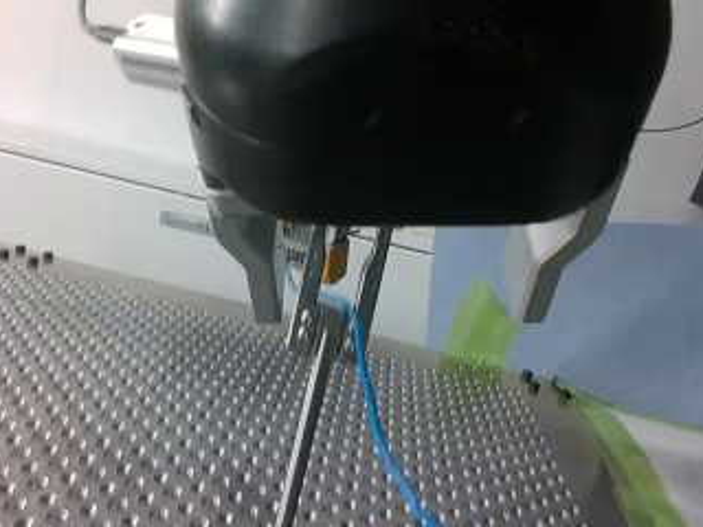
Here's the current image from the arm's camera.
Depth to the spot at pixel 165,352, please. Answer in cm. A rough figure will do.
Estimated at 51 cm.
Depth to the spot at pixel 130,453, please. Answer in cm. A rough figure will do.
Estimated at 36 cm.
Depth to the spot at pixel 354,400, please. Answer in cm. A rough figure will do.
Estimated at 50 cm.
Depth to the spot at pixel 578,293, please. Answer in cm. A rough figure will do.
Estimated at 98 cm.
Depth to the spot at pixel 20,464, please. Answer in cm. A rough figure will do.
Estimated at 33 cm.
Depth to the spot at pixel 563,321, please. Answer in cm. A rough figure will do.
Estimated at 94 cm.
